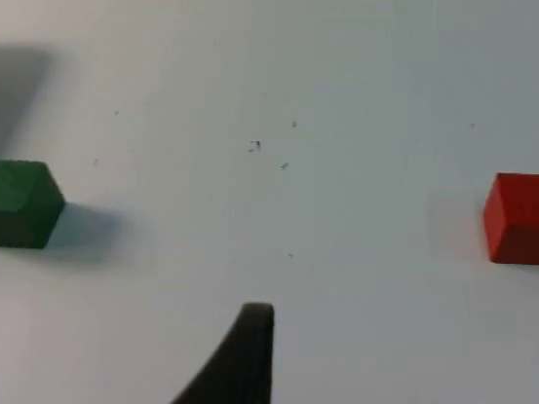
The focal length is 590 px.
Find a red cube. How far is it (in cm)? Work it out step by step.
Position in the image: (529, 217)
Edges: (528, 264), (530, 175)
Apparent size = √((530 - 528)² + (264 - 175)²) = 89 px
True size ≈ 6.7 cm
Distance = focal length × true size / apparent size = 590 × 6.7 / 89 = 44.4 cm
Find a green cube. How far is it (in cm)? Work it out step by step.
Position in the image: (22, 202)
Edges: (26, 161), (26, 247)
Apparent size = 247 - 161 = 86 px
True size ≈ 6.8 cm
Distance = focal length × true size / apparent size = 590 × 6.8 / 86 = 46.7 cm
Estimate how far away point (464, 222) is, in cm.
47.9
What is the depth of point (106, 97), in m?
0.593
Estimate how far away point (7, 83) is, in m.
0.613
